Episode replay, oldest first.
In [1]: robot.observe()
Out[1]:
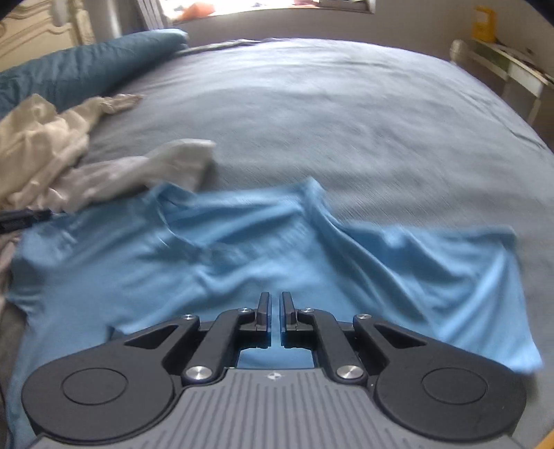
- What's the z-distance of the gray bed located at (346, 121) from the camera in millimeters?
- 381 mm
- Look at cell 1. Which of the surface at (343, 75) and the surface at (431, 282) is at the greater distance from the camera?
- the surface at (343, 75)
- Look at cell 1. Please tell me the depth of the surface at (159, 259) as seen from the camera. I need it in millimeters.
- 254 mm
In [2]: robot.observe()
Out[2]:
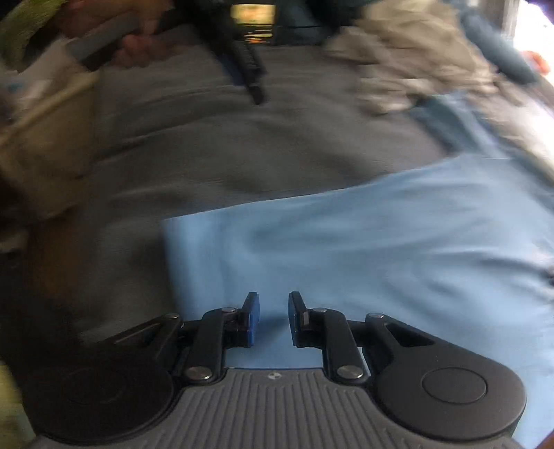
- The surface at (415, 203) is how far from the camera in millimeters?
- 227 mm
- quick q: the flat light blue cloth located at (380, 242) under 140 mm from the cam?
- no
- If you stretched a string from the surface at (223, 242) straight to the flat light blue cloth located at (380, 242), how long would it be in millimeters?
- 124 mm
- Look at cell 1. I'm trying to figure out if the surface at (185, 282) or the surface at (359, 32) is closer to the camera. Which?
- the surface at (185, 282)
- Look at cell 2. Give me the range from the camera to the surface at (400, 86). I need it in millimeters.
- 337 mm
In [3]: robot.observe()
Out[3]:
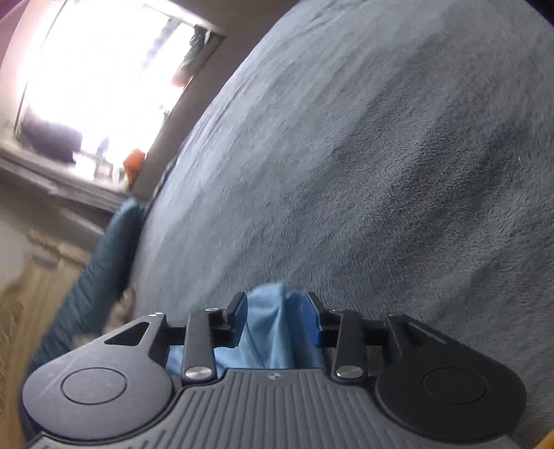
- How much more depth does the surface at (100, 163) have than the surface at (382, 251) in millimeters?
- 1819 mm
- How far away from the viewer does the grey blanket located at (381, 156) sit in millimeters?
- 152 mm
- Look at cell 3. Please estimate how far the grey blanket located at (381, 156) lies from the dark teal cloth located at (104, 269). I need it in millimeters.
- 1102 mm
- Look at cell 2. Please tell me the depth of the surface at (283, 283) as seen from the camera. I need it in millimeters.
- 172 mm
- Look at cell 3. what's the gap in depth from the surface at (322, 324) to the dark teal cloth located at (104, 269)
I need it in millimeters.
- 816 mm
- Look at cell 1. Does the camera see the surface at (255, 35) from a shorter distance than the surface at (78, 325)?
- no
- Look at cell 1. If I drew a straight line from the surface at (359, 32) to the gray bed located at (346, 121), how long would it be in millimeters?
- 1432 mm
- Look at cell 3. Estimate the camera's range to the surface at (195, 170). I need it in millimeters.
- 576 mm
